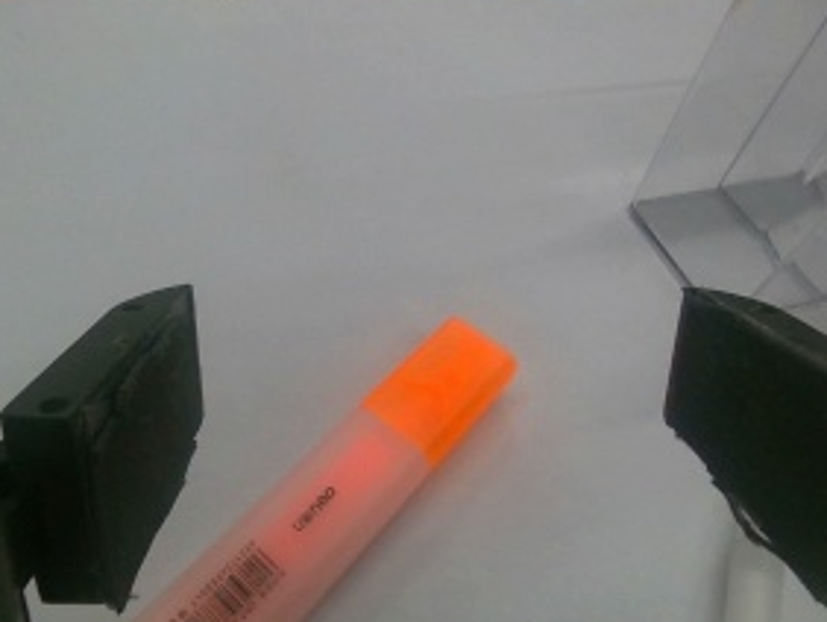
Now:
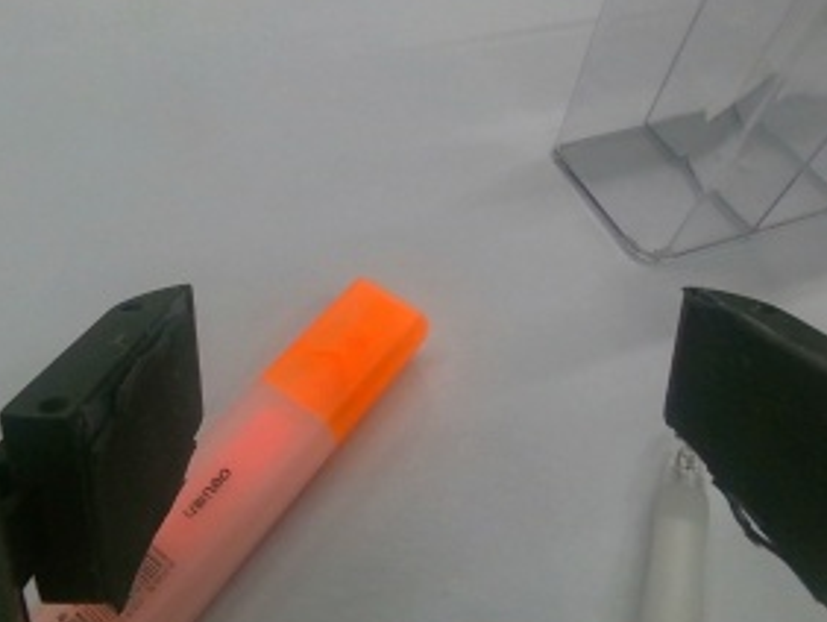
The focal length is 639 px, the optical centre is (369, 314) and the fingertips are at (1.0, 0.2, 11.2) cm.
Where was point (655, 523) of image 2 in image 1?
[730, 574]
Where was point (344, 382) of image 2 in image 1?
[440, 414]
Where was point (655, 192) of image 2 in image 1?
[730, 254]
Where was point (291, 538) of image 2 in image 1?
[383, 557]
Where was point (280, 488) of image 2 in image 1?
[378, 509]
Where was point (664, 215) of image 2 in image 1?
[739, 278]
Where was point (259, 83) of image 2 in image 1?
[347, 122]
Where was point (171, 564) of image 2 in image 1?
[281, 573]
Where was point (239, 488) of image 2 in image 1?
[342, 506]
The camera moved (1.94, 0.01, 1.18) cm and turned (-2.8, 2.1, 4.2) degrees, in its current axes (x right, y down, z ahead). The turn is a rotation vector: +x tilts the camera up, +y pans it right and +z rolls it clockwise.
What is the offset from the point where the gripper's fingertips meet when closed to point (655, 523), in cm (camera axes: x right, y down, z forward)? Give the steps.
Same point in image 1: (730, 574)
Lens distortion: small
Without the rotation = (730, 574) rotated by (2.8, -2.1, -4.2) degrees = (710, 508)
Disparity in x = 710 − 655 = 55 px
Pixels from centre = 710 − 369 = 341 px
Depth = (focal length × move right − pixels from centre × move ahead) / disparity = (639 × 1.94 − 341 × 1.18) / 55 = (1239.66 − 402.38) / 55 = 837.28 / 55 = 15.2 cm
Right of the camera = (x − centre x) × depth / focal length = (655 − 369) × 15.2 / 639 = 6.8 cm
Down from the camera = (y − centre y) × depth / focal length = (523 − 314) × 15.2 / 639 = 5.0 cm
From the fingertips = (right, down, depth) − fingertips = (6.8, 5.0, 15.2) − (1.0, 0.2, 11.2) = (5.8, 4.8, 4.0) cm
Between the fingers? no
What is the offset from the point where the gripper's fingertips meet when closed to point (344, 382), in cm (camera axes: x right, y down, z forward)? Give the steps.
Same point in image 1: (440, 414)
Lens distortion: small
Without the rotation = (440, 414) rotated by (2.8, -2.1, -4.2) degrees = (422, 377)
Disparity in x = 422 − 344 = 78 px
Pixels from centre = 422 − 369 = 53 px
Depth = (focal length × move right − pixels from centre × move ahead) / disparity = (639 × 1.94 − 53 × 1.18) / 78 = (1239.66 − 62.54) / 78 = 1177.12 / 78 = 15.1 cm
Right of the camera = (x − centre x) × depth / focal length = (344 − 369) × 15.1 / 639 = -0.6 cm
Down from the camera = (y − centre y) × depth / focal length = (382 − 314) × 15.1 / 639 = 1.6 cm
From the fingertips = (right, down, depth) − fingertips = (-0.6, 1.6, 15.1) − (1.0, 0.2, 11.2) = (-1.6, 1.4, 3.9) cm
Between the fingers? no
